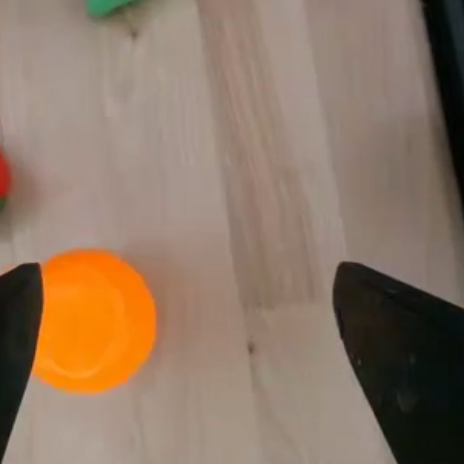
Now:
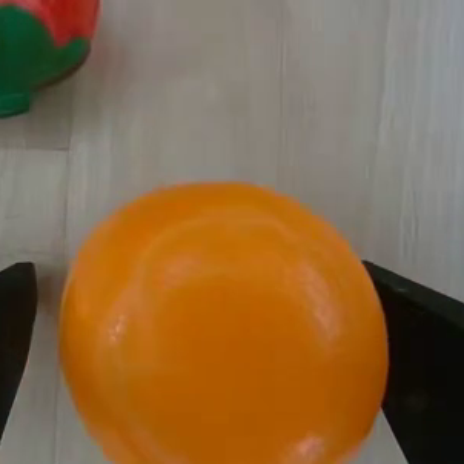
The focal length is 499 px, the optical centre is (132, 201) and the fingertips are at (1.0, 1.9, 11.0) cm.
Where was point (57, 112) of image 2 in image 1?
[4, 224]
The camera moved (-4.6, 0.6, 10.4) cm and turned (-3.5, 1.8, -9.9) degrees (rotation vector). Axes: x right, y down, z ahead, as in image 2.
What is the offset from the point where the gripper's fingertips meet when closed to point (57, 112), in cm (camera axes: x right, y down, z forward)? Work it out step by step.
Match in image 1: (4, 224)
Lens distortion: small
Without the rotation = (4, 224) rotated by (3.5, -1.8, 9.9) degrees = (-12, 170)
Shift in x = -12 - 57 = -69 px
Pixels from centre = -12 - 132 = -144 px
Depth = (focal length × move right - pixels from centre × move ahead) / shift = (499 × (-4.6) - (-144) × 10.4) / (-69) = (-2295.4 - (-1497.6)) / (-69) = -797.8 / (-69) = 11.6 cm
Right of the camera = (x - centre x) × depth / focal length = (57 - 132) × 11.6 / 499 = -1.7 cm
Down from the camera = (y - centre y) × depth / focal length = (112 - 201) × 11.6 / 499 = -2.1 cm
Offset = (right, down, depth) - fingertips = (-1.7, -2.1, 11.6) - (1.0, 1.9, 11.0) = (-2.7, -4.0, 0.6) cm
Would the fingertips close on that exact spot? no
